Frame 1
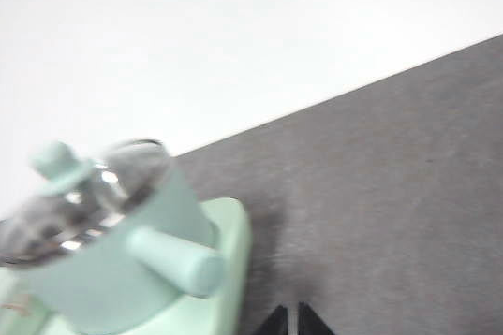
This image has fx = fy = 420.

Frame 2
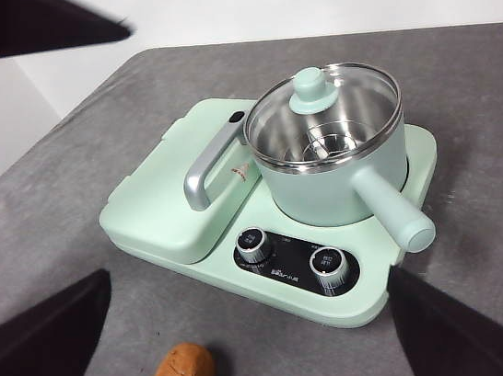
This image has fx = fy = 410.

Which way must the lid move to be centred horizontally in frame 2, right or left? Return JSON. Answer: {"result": "left"}
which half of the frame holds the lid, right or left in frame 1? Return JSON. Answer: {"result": "left"}
